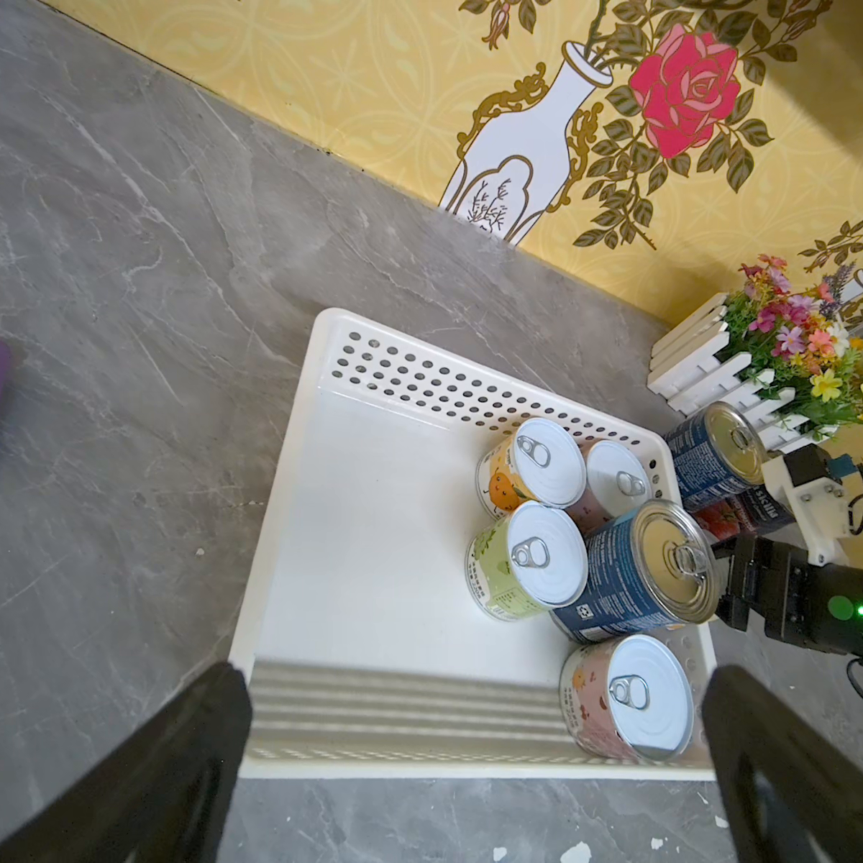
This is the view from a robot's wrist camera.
Q1. How far away from the viewer does the white holed basket at (395, 685) sit?
A1. 327 mm

Q2. width of the green can at (524, 562)?
A2. 95 mm

Q3. Using depth, how far is the white holed basket at (395, 685) from the green can at (524, 562)?
A3. 118 mm

Q4. Of the green can at (524, 562) and the dark blue can at (716, 444), which lies nearer to the camera?
A4. the green can

